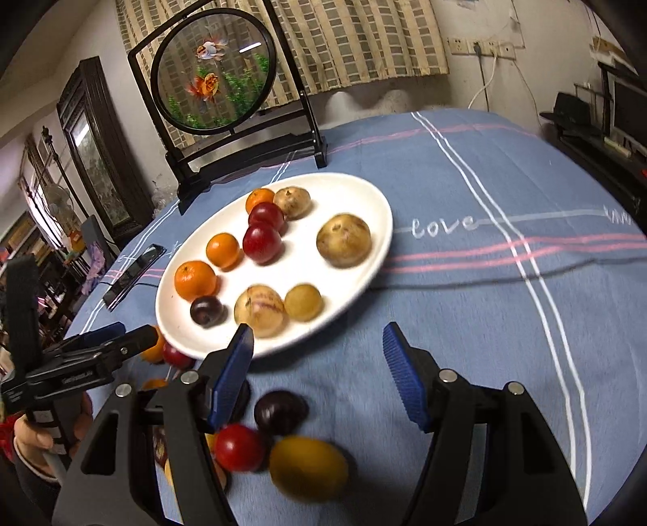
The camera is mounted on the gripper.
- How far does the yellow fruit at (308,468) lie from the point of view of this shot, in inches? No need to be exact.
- Roughly 3 inches from the viewpoint.
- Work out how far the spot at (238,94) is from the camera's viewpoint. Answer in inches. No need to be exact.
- It's 16 inches away.
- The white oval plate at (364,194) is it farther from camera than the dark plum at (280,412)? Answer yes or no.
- yes
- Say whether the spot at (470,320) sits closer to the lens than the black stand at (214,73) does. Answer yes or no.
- yes
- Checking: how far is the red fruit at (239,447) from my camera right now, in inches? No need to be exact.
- The camera is 4 inches from the red fruit at (239,447).
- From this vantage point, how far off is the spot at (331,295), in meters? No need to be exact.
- Estimated at 0.19 meters.
